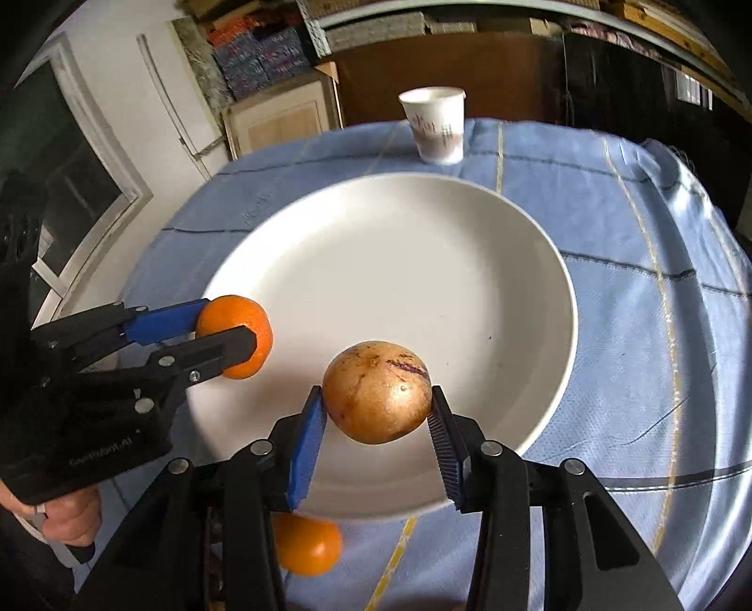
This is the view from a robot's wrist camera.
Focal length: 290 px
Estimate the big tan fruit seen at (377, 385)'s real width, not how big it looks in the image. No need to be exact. 0.04 meters
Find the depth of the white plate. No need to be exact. 0.20 meters
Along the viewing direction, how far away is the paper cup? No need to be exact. 0.24 meters
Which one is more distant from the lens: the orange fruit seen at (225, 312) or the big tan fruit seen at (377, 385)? the orange fruit
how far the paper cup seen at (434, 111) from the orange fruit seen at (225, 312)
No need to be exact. 0.27 meters
